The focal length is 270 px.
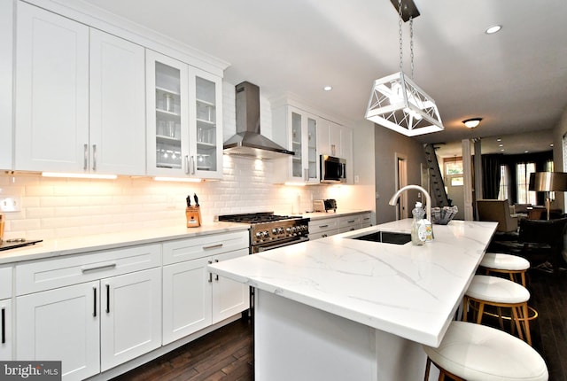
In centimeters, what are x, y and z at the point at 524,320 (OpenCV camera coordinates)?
(146, 79, 164)

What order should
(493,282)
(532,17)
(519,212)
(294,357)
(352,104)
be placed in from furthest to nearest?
1. (519,212)
2. (352,104)
3. (532,17)
4. (493,282)
5. (294,357)

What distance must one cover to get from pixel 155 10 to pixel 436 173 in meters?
8.51

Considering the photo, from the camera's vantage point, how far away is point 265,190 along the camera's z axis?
3.75 meters

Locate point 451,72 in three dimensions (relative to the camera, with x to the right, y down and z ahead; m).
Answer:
(1.88, -1.33, 3.02)

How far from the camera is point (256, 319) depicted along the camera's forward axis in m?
1.36

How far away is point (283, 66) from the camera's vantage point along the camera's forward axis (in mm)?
2824

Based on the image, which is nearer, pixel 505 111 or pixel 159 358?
pixel 159 358

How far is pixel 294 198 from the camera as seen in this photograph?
168 inches

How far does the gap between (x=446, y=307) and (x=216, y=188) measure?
265cm

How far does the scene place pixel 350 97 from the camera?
377cm

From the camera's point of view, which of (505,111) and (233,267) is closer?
(233,267)

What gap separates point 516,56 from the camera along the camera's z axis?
2701mm

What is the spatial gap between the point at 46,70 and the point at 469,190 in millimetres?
7195

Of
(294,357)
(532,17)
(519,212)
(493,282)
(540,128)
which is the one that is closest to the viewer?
(294,357)

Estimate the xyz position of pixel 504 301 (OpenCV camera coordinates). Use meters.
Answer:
(1.26, 0.64, 1.54)

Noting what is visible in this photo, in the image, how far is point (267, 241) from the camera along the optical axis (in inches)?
111

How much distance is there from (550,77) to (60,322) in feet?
17.2

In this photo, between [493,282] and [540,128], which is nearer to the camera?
[493,282]

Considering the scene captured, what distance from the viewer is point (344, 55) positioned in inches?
102

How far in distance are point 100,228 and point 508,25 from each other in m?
3.72

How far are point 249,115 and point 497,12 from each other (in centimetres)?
240

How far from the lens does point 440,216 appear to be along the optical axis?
2750 millimetres
